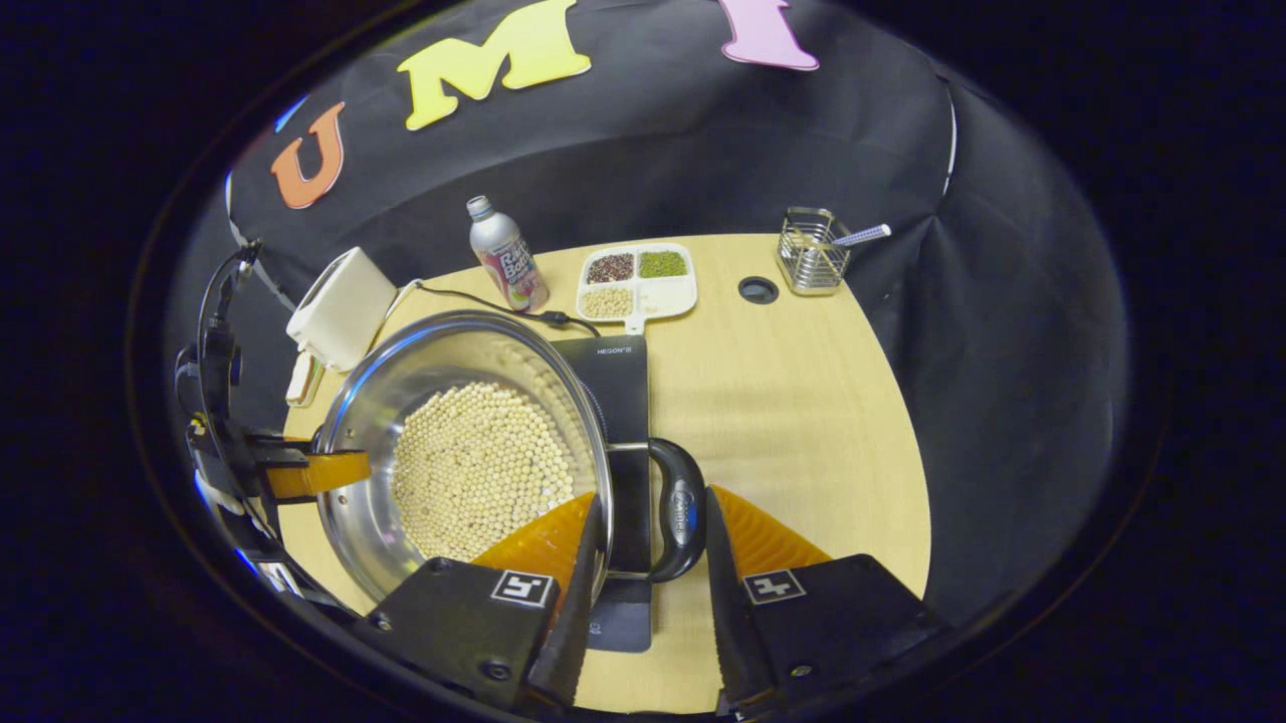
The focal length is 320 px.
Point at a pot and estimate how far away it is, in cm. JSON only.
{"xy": [372, 402], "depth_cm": 20.6}
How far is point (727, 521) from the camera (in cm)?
11.0
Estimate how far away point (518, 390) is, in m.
0.228
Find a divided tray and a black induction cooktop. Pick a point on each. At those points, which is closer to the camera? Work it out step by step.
Divided tray: at (636, 281), depth ≈ 42.0 cm
Black induction cooktop: at (621, 377), depth ≈ 29.3 cm
Compare the depths: 29.3 < 42.0
Closer to the camera: black induction cooktop
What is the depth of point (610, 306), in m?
0.399
